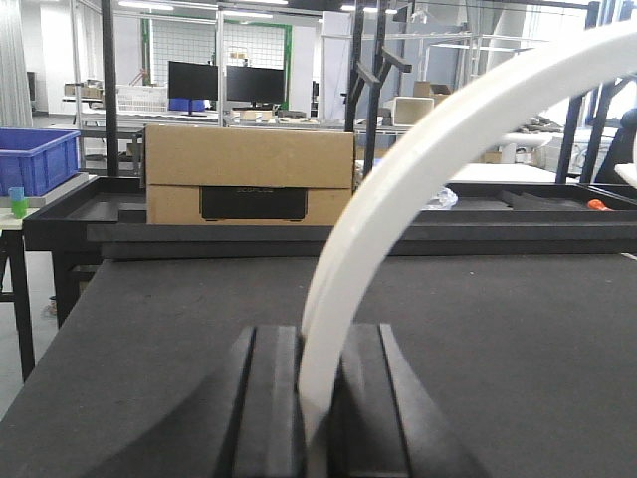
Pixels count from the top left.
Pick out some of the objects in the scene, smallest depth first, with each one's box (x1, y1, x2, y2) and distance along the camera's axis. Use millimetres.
brown cardboard box: [145, 125, 354, 225], 1044 mm
green bottle: [9, 187, 28, 219], 1386 mm
blue plastic crate: [0, 128, 80, 196], 1532 mm
clear plastic bag: [421, 187, 458, 210], 1773 mm

